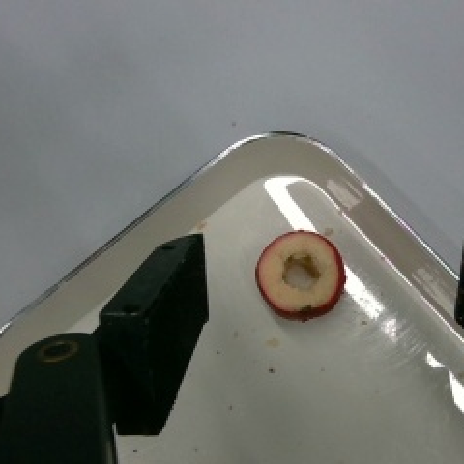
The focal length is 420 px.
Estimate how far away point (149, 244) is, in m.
0.15
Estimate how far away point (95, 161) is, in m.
0.18
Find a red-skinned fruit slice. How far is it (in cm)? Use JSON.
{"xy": [300, 265], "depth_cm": 14.1}
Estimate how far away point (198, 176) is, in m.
0.15
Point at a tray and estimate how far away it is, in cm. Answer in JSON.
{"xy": [360, 385], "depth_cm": 14.0}
